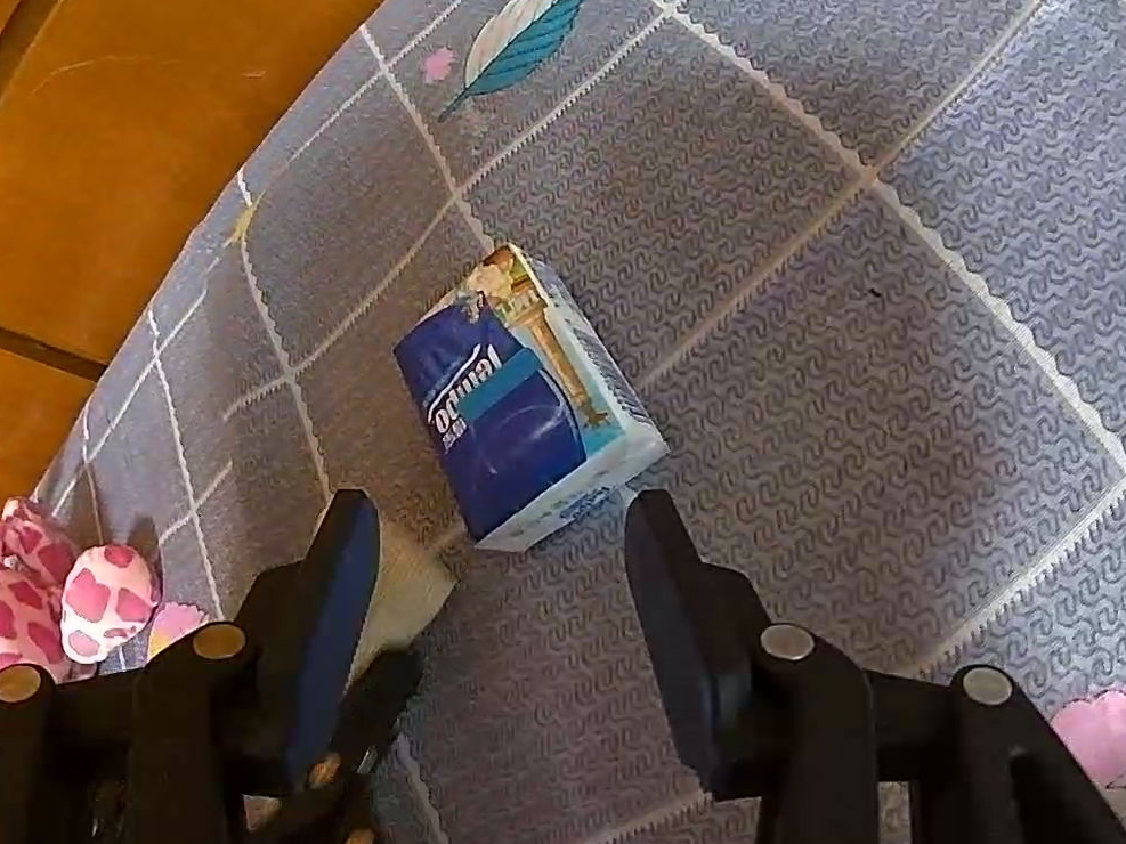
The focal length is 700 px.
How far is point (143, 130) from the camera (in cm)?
36.6
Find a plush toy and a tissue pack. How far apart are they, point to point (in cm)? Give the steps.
Plush toy: at (17, 597), depth ≈ 28.0 cm
Tissue pack: at (537, 427), depth ≈ 17.6 cm
Gap in the image plane ≈ 28.6 cm
Depth gap = 28.0 - 17.6 = 10.4 cm
Straight-line distance = √(gap in the image plane² + depth gap²) = √(28.6² + 10.4²) = 30.4 cm
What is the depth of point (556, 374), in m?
0.18
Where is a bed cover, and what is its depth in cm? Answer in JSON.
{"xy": [969, 138], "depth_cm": 15.0}
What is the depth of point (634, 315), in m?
0.20
